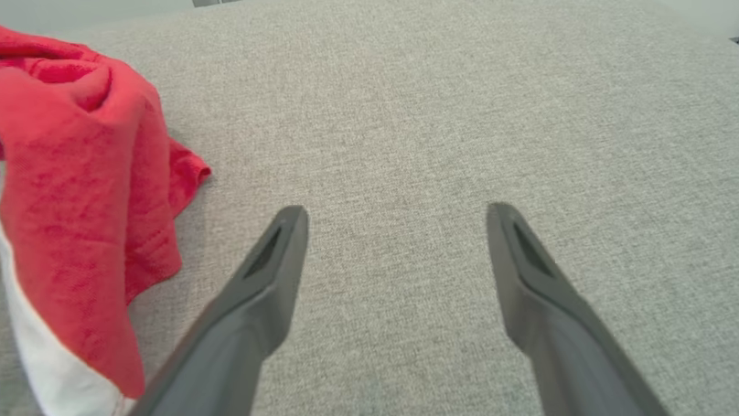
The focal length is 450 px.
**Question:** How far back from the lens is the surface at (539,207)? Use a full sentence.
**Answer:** The range from the camera to the surface at (539,207) is 20 centimeters.

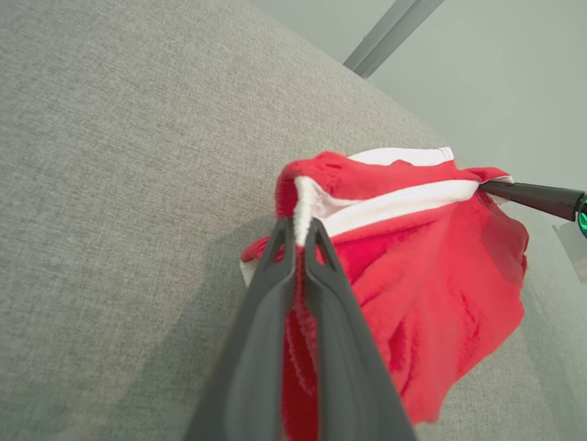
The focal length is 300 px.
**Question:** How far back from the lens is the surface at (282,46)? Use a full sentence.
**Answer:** The range from the camera to the surface at (282,46) is 27 centimeters.

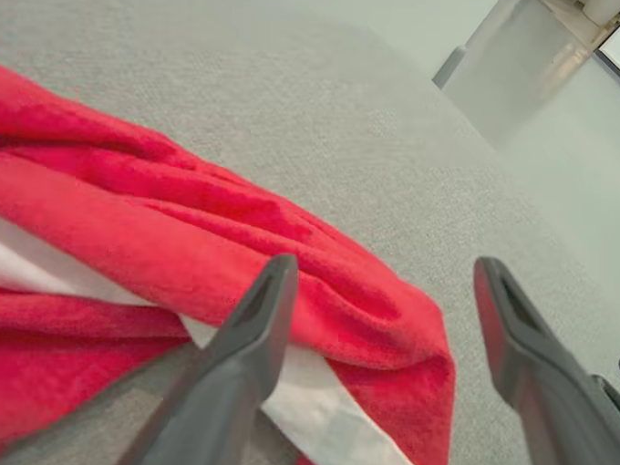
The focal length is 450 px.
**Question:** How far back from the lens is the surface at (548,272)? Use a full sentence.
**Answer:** The range from the camera to the surface at (548,272) is 39 centimeters.

